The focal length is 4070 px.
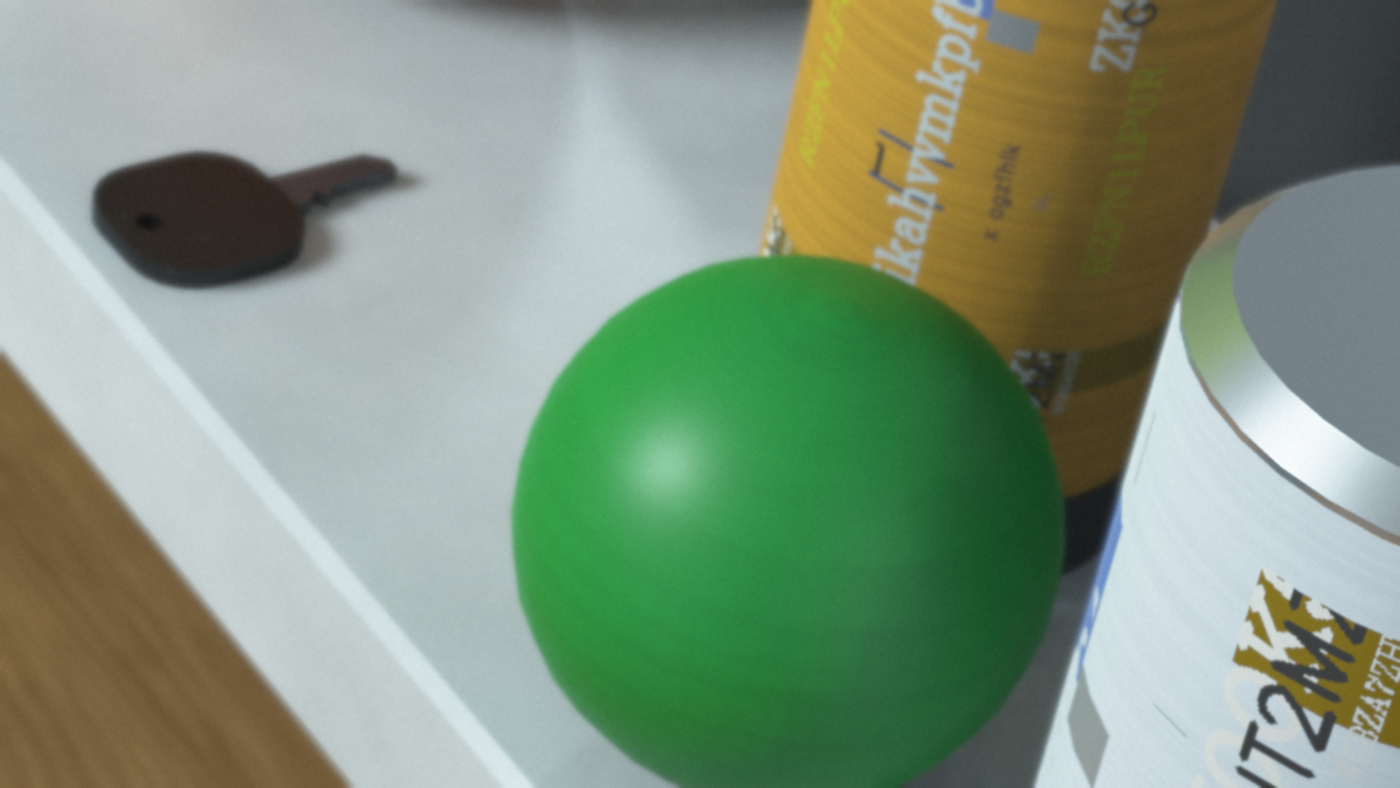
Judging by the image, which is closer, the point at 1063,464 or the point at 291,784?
the point at 1063,464

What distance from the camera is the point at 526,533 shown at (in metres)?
0.479

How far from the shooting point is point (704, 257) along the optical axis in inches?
23.39

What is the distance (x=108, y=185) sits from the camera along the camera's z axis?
57.7cm

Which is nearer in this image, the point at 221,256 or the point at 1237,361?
the point at 1237,361

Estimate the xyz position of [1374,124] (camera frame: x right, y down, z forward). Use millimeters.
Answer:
(97, -39, 587)

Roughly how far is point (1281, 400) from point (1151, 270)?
144 mm

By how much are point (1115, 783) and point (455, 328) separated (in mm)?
188

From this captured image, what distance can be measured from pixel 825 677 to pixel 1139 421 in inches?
3.70

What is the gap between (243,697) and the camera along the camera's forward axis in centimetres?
186.5

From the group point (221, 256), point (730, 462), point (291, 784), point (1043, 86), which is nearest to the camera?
point (730, 462)

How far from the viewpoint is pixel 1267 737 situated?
0.385 m

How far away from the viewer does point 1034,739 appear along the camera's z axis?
1.704 feet

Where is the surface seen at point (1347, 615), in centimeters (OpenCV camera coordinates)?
(5.9, 2.0, 37.3)

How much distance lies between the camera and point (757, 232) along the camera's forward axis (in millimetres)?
602

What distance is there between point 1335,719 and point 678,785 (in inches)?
4.92

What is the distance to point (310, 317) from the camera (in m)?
0.566
